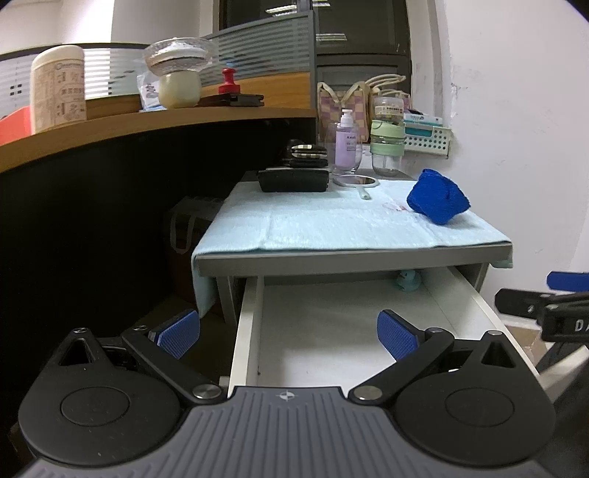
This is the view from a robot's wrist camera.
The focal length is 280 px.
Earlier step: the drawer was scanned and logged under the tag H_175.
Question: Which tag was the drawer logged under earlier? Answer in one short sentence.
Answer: The drawer was logged under the tag H_175.

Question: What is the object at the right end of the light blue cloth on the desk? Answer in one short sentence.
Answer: It is a crumpled, bright blue item that looks like fabric.

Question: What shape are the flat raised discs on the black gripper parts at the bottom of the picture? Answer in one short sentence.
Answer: They are round.

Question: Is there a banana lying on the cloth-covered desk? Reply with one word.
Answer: No

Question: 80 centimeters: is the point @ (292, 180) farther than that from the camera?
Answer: No

